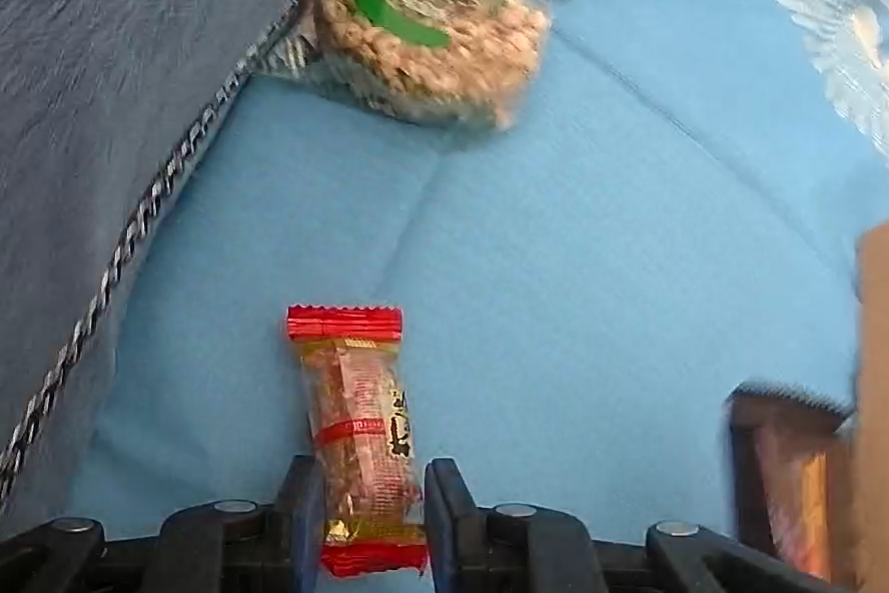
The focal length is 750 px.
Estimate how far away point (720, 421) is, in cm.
24.5
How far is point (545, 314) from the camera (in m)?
0.232
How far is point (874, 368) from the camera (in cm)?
28.7
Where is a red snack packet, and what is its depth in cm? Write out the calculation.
Position in the image: (347, 352)
Edges: (315, 443), (409, 432)
Apparent span = √((409 - 315)² + (443 - 432)²) = 95 px
Physical span ≈ 2.0 cm
Depth = focal length · physical span / apparent span = 750 · 2.0 / 95 = 15.8 cm
